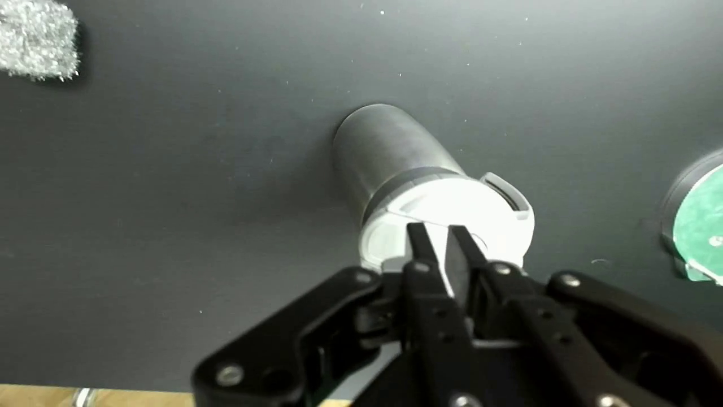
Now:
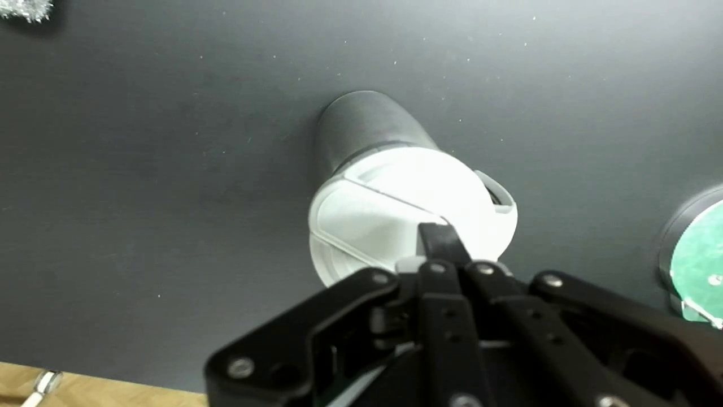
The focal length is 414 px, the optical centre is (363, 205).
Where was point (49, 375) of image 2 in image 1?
[85, 391]
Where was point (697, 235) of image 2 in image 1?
[696, 202]
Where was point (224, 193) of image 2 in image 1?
[252, 212]
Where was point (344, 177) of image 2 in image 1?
[388, 211]
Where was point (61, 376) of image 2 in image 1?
[96, 392]
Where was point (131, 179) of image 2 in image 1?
[165, 210]
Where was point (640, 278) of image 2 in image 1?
[646, 247]
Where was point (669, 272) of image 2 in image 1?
[672, 238]
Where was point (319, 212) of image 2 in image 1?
[370, 242]
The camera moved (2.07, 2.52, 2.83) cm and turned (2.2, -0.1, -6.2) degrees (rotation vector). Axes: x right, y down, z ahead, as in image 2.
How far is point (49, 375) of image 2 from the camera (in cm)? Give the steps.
Same point in image 1: (85, 391)
Lens distortion: small
Without the rotation = (85, 391) rotated by (-2.2, 0.1, 6.2) degrees = (62, 378)
Parallax in x = 62 − 49 = 13 px
Pixels from centre = 62 − 363 = -301 px
Depth = (focal length × move right − pixels from centre × move ahead) / parallax = (414 × 2.07 − (-301) × 2.83) / 13 = (856.98 − (-851.83)) / 13 = 1708.81 / 13 = 131.4 cm
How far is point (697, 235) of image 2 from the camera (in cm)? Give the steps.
Same point in image 1: (696, 202)
Lens distortion: small
Without the rotation = (696, 202) rotated by (-2.2, 0.1, 6.2) degrees = (695, 254)
Parallax in y = 254 − 235 = 19 px
Pixels from centre = 254 − 205 = 49 px
Depth = (focal length × move down − pixels from centre × move ahead) / parallax = (414 × 2.52 − 49 × 2.83) / 19 = (1043.28 − 138.67) / 19 = 904.61 / 19 = 47.6 cm
